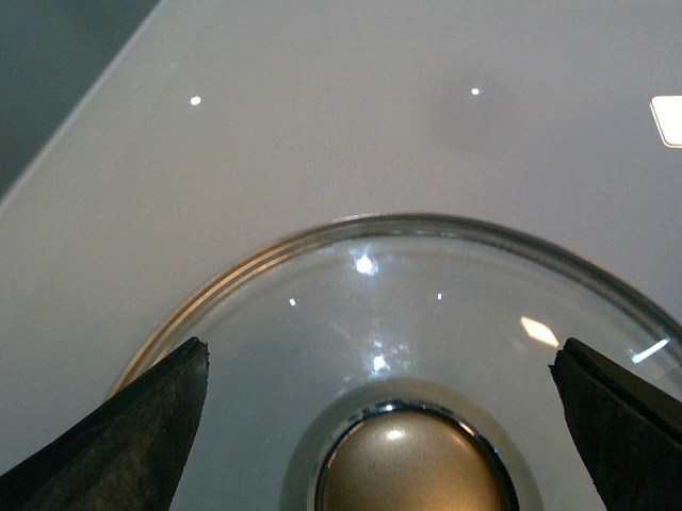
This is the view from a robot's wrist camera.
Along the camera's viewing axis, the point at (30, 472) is 6.2 centimetres out.
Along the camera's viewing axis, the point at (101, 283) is 22.3 centimetres out.
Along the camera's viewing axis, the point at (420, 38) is 31.8 centimetres out.
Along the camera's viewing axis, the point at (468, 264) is 19.4 centimetres out.
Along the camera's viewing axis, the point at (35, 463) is 6.3 centimetres out.
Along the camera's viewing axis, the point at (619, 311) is 17.0 centimetres out.
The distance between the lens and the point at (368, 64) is 30.8 centimetres.
